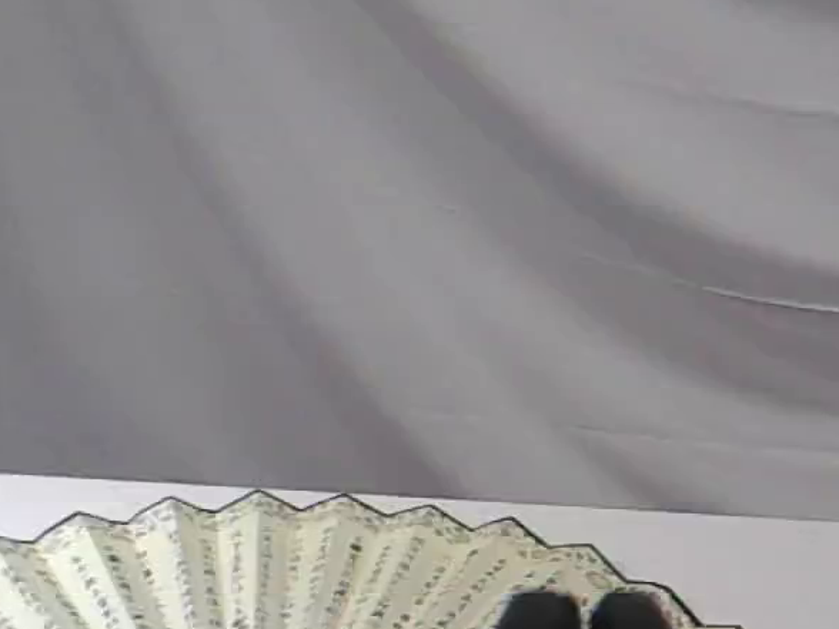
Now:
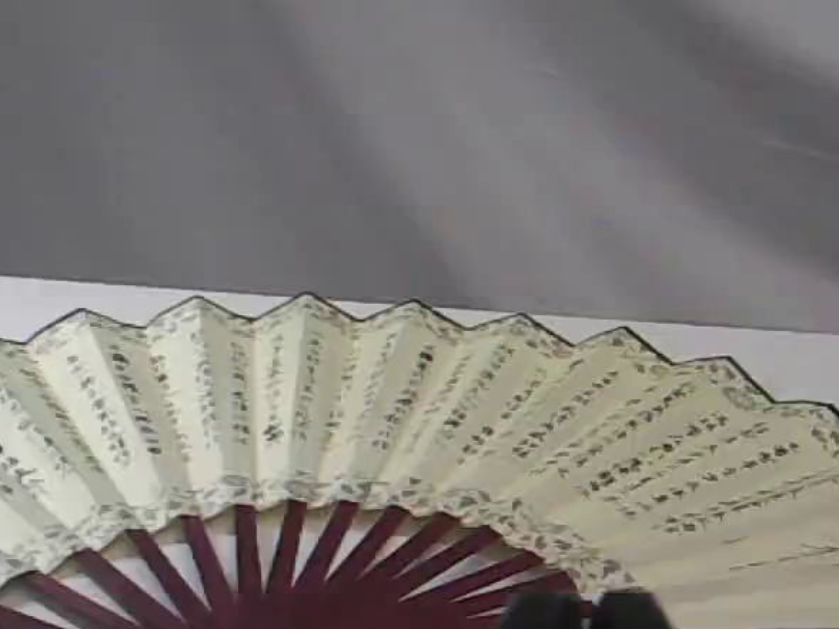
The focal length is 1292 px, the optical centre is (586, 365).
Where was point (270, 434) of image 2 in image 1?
[237, 627]
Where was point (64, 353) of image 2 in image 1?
[69, 553]
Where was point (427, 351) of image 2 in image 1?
[356, 542]
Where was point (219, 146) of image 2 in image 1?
[155, 276]
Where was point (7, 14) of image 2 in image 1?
out of view
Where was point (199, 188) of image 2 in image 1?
[136, 313]
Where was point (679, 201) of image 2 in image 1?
[570, 324]
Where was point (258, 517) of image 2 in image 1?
out of view
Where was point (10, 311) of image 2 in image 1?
[18, 510]
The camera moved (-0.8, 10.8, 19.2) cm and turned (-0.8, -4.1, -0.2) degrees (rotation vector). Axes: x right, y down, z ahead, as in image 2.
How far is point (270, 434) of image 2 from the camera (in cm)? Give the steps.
Match in image 1: (237, 627)
Lens distortion: small
Corrected for the turn = (237, 627) rotated by (0.8, 4.1, 0.2) degrees = (334, 603)
Parallax in y = 603 − 434 = 169 px
Pixels from centre = 603 − 365 = 238 px
Depth = (focal length × move down − pixels from centre × move ahead) / parallax = (1292 × 10.8 − 238 × 19.2) / 169 = (13953.6 − 4569.6) / 169 = 9384 / 169 = 55.5 cm
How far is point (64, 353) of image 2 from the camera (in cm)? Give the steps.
Match in image 1: (69, 553)
Lens distortion: small
Corrected for the turn = (69, 553) rotated by (0.8, 4.1, 0.2) degrees = (174, 528)
Parallax in y = 528 − 353 = 175 px
Pixels from centre = 528 − 365 = 163 px
Depth = (focal length × move down − pixels from centre × move ahead) / parallax = (1292 × 10.8 − 163 × 19.2) / 175 = (13953.6 − 3129.6) / 175 = 10824 / 175 = 61.9 cm
